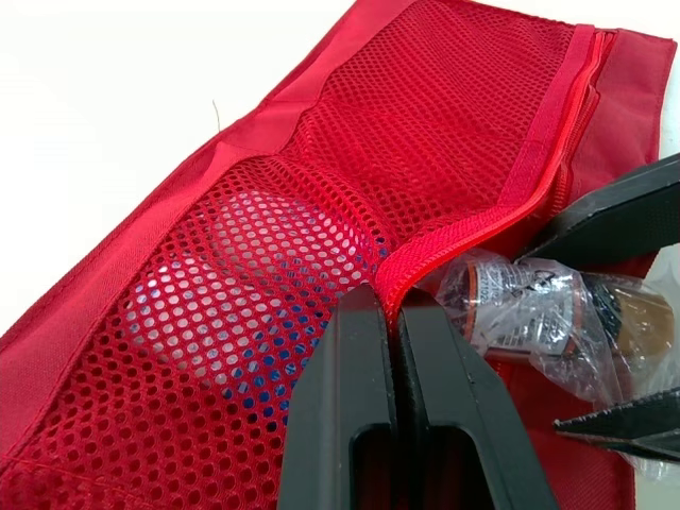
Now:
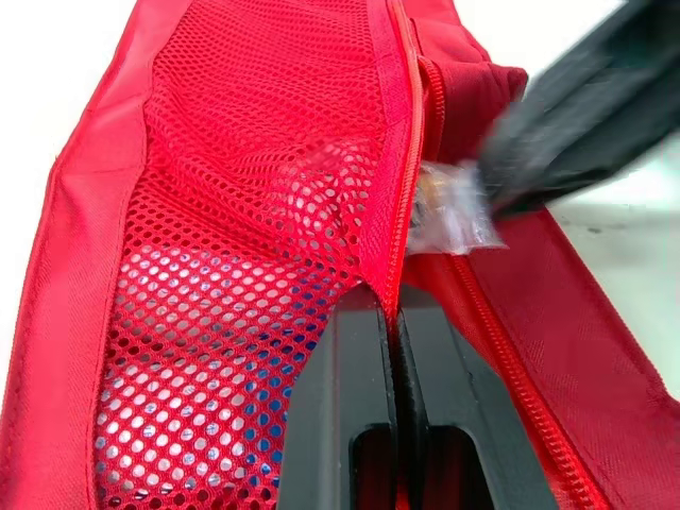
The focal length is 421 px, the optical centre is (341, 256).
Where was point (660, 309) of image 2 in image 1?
out of view
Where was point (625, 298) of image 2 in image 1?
out of view
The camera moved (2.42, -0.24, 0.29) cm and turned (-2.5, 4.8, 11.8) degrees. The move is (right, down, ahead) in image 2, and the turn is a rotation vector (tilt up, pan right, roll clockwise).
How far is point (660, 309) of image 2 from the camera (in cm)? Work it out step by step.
Same point in image 1: out of view, so can't triangulate
Depth by eye ≈ 11.8 cm
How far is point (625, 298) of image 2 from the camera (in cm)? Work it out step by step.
Same point in image 1: out of view, so can't triangulate
Depth by eye ≈ 12.1 cm
